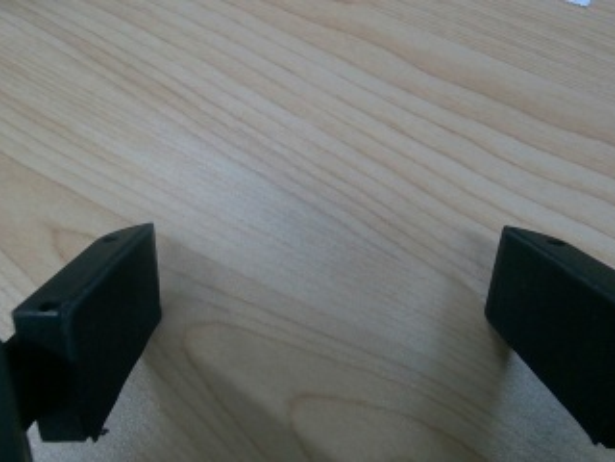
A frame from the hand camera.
What is the distance between the camera and point column 0, row 370, in centimetres? Digits only. 5.1
Compare the depth of point column 483, row 341 and point column 537, row 266; which is closer to the camera? point column 537, row 266
Which object lies further away from the lens, point column 204, row 241 or point column 208, row 72? point column 208, row 72
depth of point column 77, row 66
I need it in centimetres. Digits only. 13.7
How far back from the lens is point column 183, row 399, in centimetres? Digits only. 9.2
Distance from point column 183, row 399 to point column 483, row 341, in centimetres? Digits only. 7.1
Point column 208, row 72 from point column 204, row 241, distance, in centimetres? Digits only. 6.3
